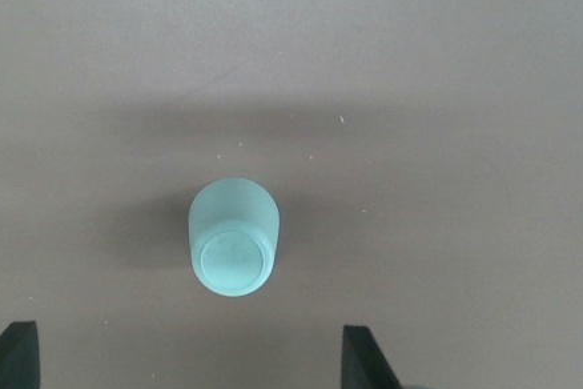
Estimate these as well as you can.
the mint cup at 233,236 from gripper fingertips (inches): 7
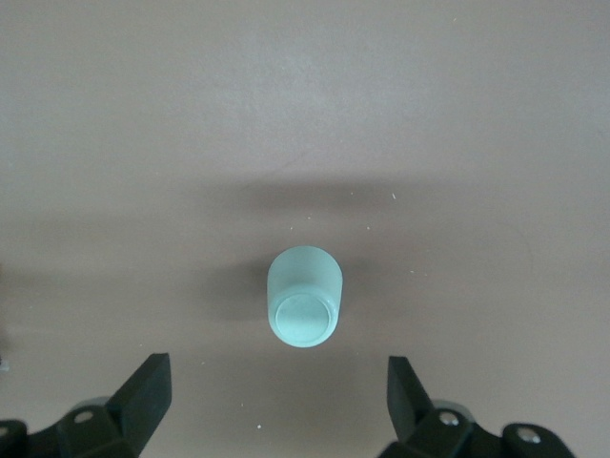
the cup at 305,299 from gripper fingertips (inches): 5
